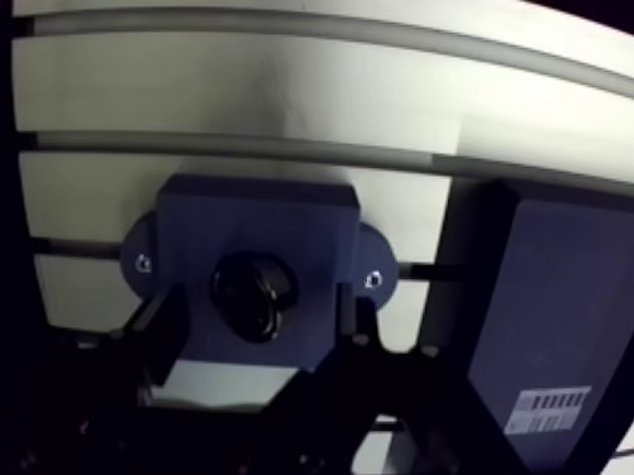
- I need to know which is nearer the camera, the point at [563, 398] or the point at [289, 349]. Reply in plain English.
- Between the point at [563, 398] and the point at [289, 349], the lens is nearest to the point at [289, 349].
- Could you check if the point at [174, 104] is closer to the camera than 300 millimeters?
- Yes
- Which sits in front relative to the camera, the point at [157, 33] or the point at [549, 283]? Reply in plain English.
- Between the point at [157, 33] and the point at [549, 283], the lens is nearest to the point at [157, 33].
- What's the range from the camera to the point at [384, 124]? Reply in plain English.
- Along the camera's viewing axis, the point at [384, 124] is 185 millimeters out.
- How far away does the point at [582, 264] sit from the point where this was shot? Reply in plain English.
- The point at [582, 264] sits 208 millimeters from the camera.
